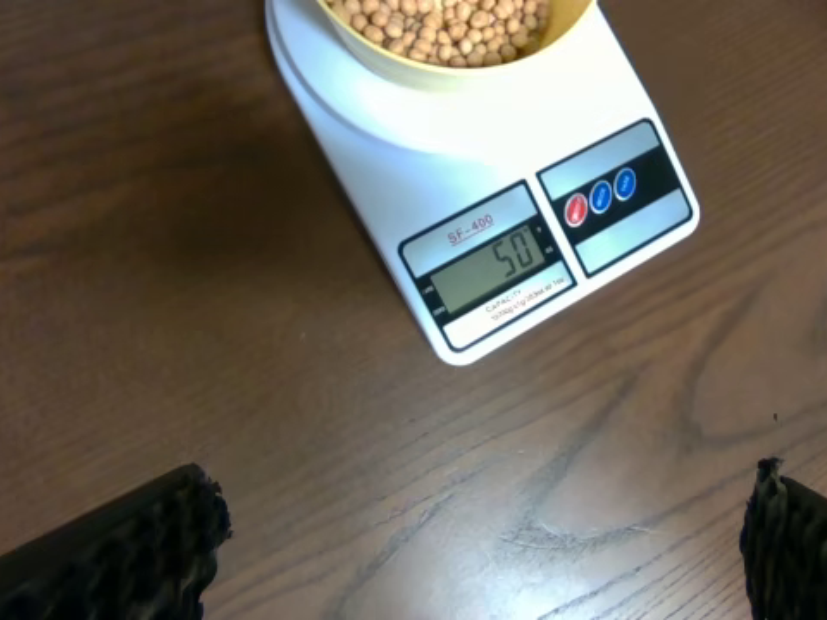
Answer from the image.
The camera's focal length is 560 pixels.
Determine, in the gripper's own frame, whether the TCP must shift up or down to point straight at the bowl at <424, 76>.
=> Up.
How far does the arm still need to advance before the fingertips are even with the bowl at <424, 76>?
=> 14.6 cm.
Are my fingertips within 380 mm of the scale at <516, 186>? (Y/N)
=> Y.
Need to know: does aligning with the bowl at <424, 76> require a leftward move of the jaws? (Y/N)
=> Y.
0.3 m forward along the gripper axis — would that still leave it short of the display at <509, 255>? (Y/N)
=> N.
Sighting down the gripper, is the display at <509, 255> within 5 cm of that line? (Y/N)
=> Y.
